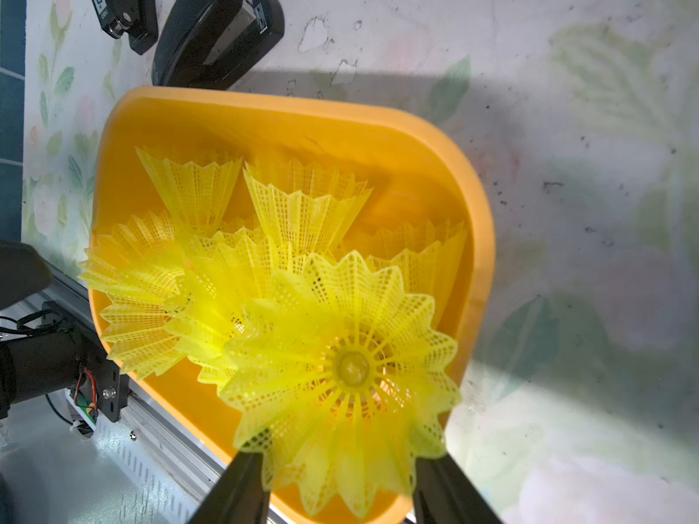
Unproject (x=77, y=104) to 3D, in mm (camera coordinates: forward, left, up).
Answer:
(326, 319, 172)

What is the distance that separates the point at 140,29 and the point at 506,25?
0.961ft

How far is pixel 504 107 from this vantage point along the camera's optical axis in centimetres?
14.8

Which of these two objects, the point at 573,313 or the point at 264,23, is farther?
the point at 264,23

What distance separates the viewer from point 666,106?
126 millimetres

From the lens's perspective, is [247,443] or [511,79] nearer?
[247,443]

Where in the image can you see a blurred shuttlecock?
(344, 372)

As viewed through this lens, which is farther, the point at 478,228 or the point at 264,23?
the point at 264,23

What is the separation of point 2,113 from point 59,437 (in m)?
0.473

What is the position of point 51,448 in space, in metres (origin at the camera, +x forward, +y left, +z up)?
(0.390, 0.433, -0.251)

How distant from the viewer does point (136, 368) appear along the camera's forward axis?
0.501 ft

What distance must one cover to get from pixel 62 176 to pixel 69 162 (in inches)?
0.93

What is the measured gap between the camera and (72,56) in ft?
1.071

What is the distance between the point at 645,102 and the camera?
128 millimetres

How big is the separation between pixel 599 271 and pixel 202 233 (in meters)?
0.221

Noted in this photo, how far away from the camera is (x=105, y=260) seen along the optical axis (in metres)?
0.184

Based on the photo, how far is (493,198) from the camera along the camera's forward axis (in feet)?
0.496

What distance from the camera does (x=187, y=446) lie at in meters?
0.259
